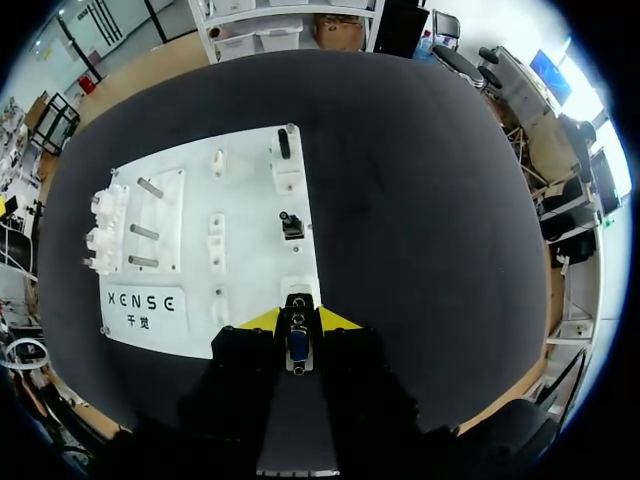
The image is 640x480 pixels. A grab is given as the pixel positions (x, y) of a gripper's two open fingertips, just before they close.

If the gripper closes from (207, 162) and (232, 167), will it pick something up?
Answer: Yes

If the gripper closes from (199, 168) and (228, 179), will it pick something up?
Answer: No

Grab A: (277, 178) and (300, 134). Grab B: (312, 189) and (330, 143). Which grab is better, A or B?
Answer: A

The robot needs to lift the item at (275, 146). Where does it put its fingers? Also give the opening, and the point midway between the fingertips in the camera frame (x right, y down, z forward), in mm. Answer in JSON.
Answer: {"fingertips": [[266, 140], [310, 164]], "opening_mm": 53, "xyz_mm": [-20, -80, 196]}

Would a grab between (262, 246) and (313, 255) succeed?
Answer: No

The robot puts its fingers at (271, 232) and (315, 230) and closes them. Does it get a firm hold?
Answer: Yes

